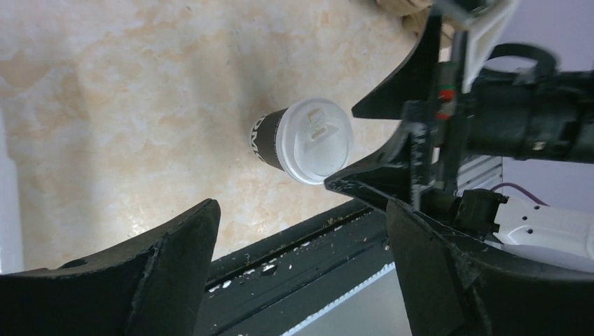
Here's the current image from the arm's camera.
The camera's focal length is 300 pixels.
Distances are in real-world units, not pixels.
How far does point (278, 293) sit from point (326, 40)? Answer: ~37.1 cm
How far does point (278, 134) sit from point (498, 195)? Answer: ~38.5 cm
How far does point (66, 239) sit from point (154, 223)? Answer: ~7.9 cm
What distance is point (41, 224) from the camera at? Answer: ~28.1 cm
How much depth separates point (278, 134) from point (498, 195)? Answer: ~17.9 cm
